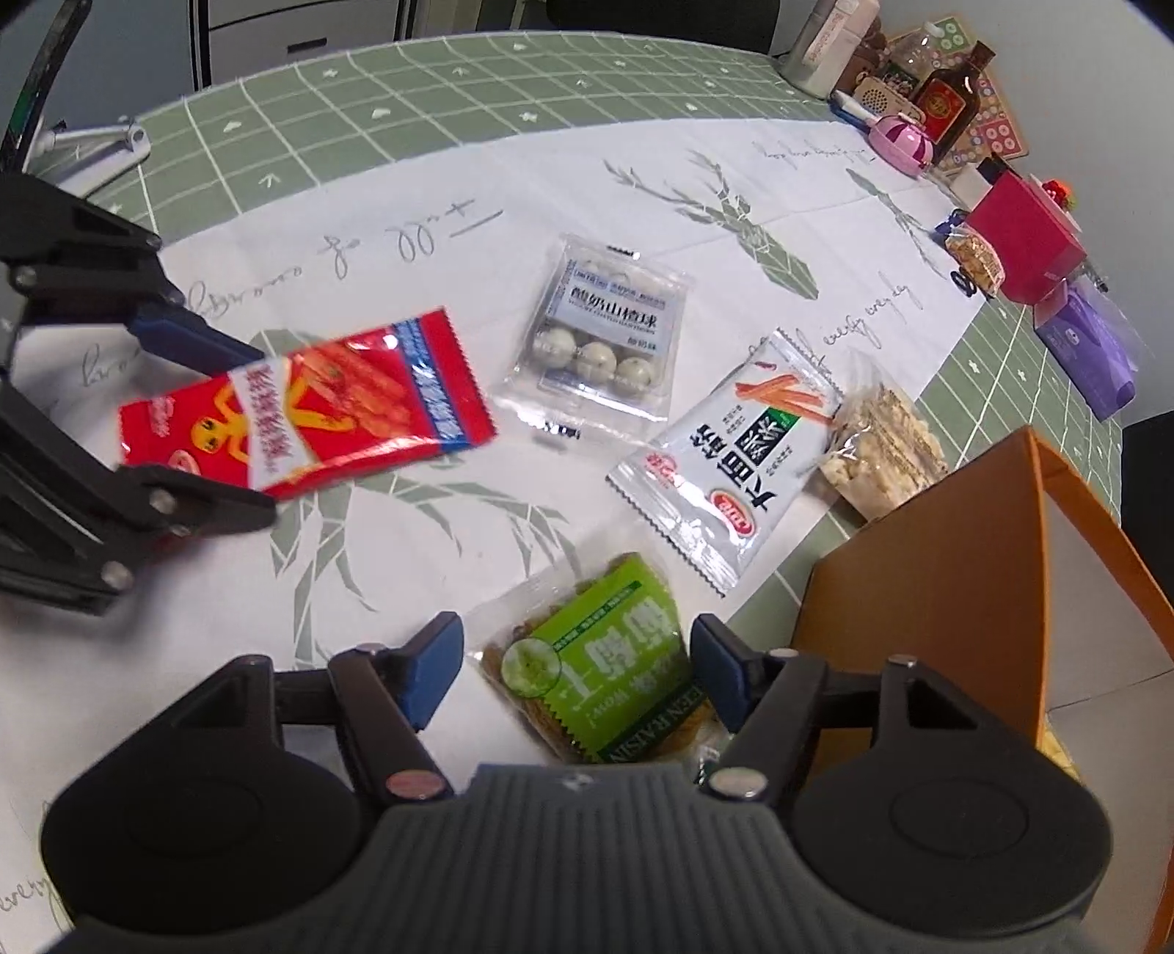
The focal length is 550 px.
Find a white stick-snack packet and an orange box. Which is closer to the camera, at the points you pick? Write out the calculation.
White stick-snack packet: at (734, 448), depth ~ 22.2 cm
Orange box: at (954, 573), depth ~ 12.8 cm
Depths: 12.8 < 22.2
Closer to the camera: orange box
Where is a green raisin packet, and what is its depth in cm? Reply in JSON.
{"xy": [602, 682], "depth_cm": 15.4}
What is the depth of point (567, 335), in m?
0.22
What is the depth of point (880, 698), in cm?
7.3
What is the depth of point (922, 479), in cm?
22.7
